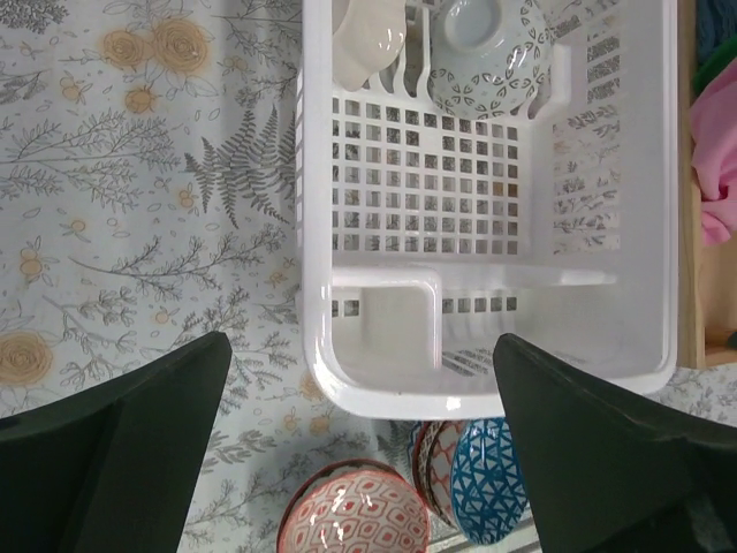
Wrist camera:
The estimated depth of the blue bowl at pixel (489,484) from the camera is 35 centimeters.
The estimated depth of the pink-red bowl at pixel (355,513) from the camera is 35 centimeters.
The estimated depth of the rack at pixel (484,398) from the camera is 29 centimeters.
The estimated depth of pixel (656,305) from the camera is 37 centimeters.
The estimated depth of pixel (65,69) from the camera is 32 centimeters.
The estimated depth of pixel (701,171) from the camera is 51 centimeters.
